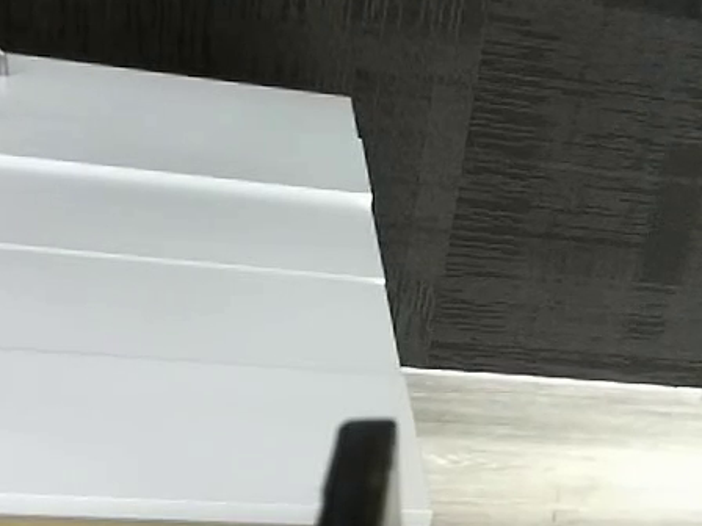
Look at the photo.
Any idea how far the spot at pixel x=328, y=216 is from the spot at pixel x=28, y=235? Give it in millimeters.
Roughly 236 mm in a straight line.

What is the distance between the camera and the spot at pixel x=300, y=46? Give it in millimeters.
I'd say 1354 mm.

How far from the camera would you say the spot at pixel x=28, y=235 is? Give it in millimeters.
Roughly 863 mm.

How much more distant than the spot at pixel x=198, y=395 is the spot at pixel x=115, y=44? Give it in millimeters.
Something like 647 mm.

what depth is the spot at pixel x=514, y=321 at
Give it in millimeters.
Approximately 1533 mm.

